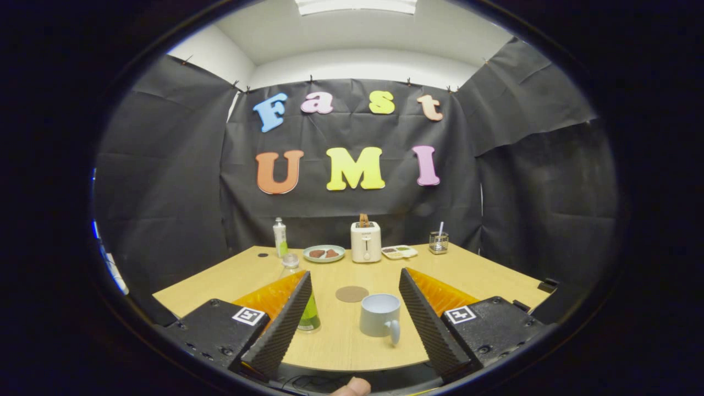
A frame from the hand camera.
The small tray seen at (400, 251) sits 31 inches from the camera.
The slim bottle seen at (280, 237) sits 30 inches from the camera.
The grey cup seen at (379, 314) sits 10 inches from the camera.
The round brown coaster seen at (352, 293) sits 17 inches from the camera.
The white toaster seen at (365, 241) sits 28 inches from the camera.
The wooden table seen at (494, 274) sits 16 inches from the camera.
